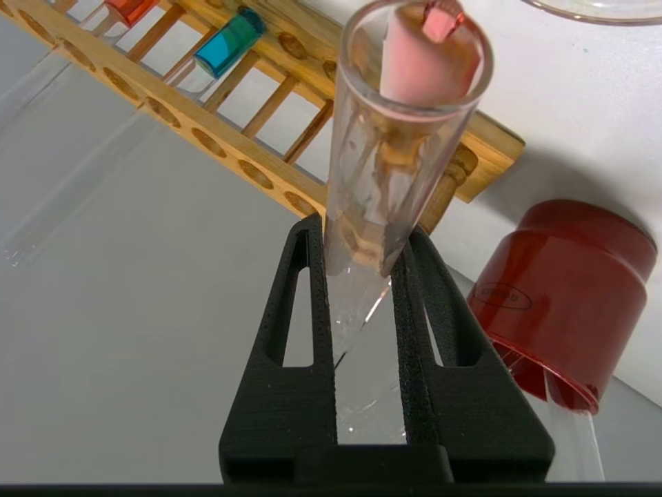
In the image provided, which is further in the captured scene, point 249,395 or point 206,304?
point 206,304

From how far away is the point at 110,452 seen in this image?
39.1 centimetres

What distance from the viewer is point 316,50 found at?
235 millimetres

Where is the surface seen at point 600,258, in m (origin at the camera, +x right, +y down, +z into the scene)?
(0.132, 0.005, 0.221)

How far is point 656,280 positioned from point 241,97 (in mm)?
332

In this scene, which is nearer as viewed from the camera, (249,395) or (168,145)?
(249,395)

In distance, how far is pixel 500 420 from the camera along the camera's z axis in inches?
2.84

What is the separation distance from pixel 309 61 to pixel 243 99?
155mm

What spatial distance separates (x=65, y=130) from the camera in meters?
0.44

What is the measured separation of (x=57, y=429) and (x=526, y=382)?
0.39 meters

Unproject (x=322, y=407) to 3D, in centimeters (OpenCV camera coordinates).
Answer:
(-0.2, 2.7, 7.5)

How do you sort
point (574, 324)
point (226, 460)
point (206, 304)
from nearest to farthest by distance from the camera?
1. point (226, 460)
2. point (574, 324)
3. point (206, 304)

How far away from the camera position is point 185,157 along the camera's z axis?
443 millimetres

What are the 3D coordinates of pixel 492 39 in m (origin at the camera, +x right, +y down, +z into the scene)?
(0.067, -0.087, 0.185)

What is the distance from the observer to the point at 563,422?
0.742 feet

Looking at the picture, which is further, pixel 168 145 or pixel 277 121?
pixel 168 145

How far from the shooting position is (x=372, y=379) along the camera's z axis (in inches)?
16.37

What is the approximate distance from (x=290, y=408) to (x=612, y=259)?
0.21 meters

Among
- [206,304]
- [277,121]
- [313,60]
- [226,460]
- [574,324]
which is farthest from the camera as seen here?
[206,304]

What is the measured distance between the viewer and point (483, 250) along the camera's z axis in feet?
1.19

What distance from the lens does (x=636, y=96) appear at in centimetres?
16.9

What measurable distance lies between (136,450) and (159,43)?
0.36 metres

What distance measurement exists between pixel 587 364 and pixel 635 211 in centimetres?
8.0
